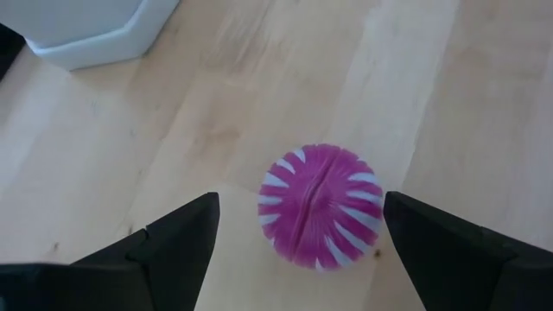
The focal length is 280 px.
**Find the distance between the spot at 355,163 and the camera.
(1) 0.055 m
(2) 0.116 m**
2

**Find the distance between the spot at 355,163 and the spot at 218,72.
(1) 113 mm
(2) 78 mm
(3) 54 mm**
1

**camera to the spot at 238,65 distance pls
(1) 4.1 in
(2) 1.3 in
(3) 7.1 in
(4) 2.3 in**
3

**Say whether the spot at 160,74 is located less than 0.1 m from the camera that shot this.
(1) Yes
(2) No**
2

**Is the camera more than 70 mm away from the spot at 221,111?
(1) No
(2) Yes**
2

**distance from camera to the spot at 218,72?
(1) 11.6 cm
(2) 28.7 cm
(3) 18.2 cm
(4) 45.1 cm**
3

